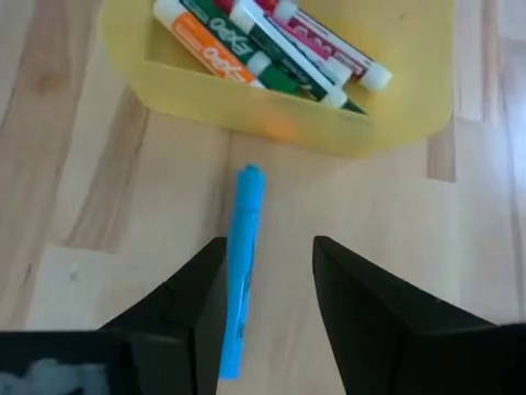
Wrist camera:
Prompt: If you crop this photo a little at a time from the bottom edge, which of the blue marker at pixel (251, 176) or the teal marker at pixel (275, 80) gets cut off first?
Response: the blue marker

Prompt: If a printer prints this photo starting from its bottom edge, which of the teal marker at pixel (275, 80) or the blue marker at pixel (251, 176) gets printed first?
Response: the blue marker

